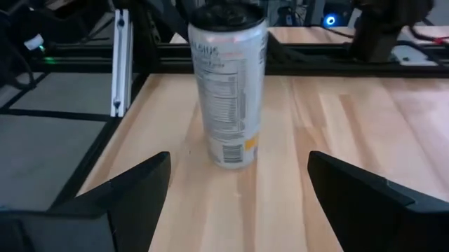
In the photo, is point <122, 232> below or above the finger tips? below
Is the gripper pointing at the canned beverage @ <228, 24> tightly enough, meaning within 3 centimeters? nope
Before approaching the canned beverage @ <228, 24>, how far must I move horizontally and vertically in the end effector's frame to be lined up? left: 0.7 centimeters and up: 6.5 centimeters
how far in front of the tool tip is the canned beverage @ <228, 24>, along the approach 6.7 centimeters
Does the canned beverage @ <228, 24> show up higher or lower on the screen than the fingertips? higher
